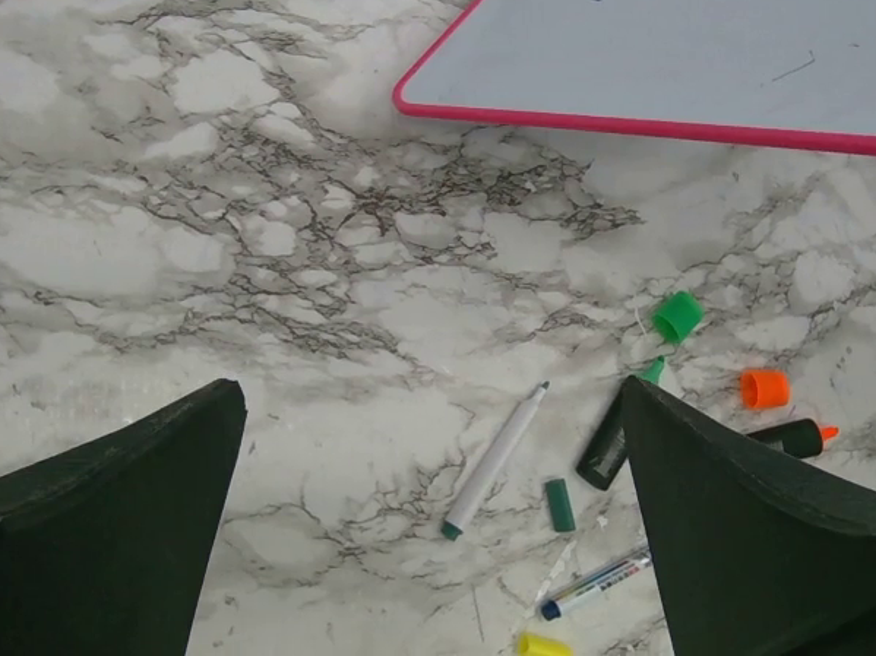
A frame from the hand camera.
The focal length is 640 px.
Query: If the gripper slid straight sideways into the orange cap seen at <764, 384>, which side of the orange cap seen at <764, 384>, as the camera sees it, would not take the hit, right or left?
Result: Right.
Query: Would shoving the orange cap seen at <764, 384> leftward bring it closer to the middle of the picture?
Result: Yes.
